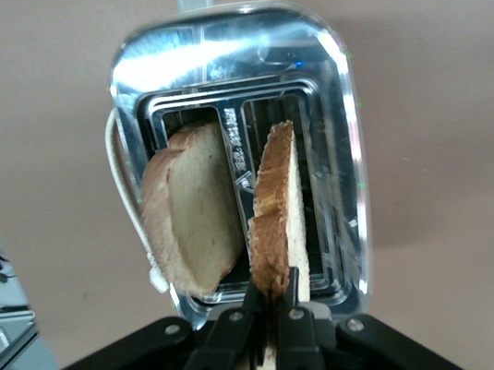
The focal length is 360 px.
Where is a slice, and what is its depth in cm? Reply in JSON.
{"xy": [189, 210], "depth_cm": 21.2}
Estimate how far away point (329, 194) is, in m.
0.23
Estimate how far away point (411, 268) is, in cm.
45.9
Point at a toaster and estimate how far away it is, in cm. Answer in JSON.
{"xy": [249, 65], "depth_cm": 20.6}
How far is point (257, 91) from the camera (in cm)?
21.2
